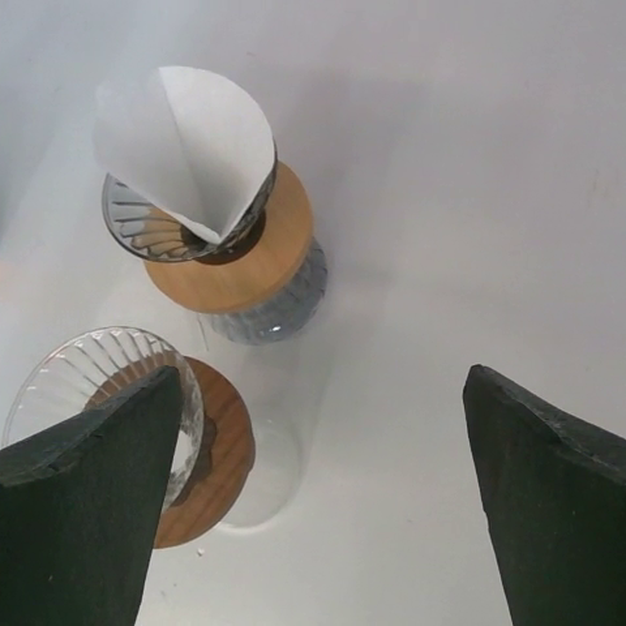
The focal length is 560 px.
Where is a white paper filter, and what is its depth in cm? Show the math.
Location: (184, 142)
Opposite edges: (140, 193), (223, 77)
Size in the image = sqrt((223 - 140)^2 + (193 - 77)^2) = 143 px
Physical size: about 8.1 cm
Depth = focal length * physical size / size in the image = 560 * 8.1 / 143 = 31.7 cm
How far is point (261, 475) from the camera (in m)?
0.421
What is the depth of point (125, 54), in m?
0.617
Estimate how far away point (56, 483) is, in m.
0.079
